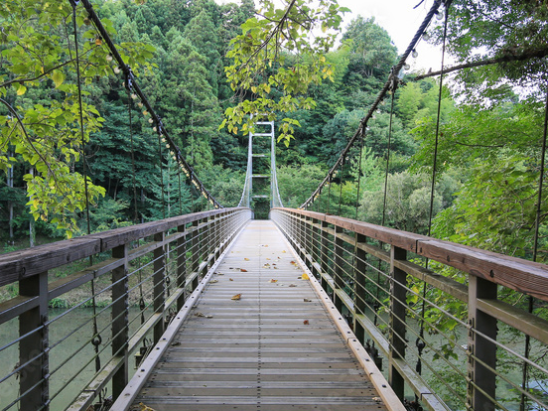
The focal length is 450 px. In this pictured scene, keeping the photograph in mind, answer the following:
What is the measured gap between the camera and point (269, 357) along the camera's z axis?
2.65 m

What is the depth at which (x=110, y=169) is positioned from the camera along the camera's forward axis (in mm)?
23592

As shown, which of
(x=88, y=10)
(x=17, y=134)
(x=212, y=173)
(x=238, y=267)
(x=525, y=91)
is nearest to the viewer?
(x=88, y=10)

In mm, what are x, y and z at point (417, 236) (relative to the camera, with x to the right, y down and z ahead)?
(597, 135, 1914)

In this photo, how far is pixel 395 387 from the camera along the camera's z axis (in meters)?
2.15

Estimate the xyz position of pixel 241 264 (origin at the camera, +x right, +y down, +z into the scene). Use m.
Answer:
(-0.46, 0.83, 6.22)

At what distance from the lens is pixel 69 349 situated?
14.0 m

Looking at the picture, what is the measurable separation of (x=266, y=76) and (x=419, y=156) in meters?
2.25

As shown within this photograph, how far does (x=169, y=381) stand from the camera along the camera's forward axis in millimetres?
2264

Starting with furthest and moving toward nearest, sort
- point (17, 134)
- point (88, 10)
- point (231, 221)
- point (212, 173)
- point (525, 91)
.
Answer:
point (212, 173), point (231, 221), point (525, 91), point (17, 134), point (88, 10)

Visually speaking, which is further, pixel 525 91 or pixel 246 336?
pixel 525 91

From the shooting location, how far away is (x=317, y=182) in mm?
25440

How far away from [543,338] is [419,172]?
5.35 m

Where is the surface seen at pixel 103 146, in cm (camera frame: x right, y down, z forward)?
(-891, -304, 2337)

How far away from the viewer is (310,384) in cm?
227

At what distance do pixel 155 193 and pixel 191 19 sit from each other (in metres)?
12.5

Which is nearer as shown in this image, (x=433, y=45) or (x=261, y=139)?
(x=433, y=45)

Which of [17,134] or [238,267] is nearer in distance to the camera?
[17,134]

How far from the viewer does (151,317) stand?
8.55 ft

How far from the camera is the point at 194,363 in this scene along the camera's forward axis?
2.52 metres

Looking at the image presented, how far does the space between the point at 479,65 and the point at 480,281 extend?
3404mm

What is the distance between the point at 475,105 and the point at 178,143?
21.4 metres

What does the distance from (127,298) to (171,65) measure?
22.7 metres
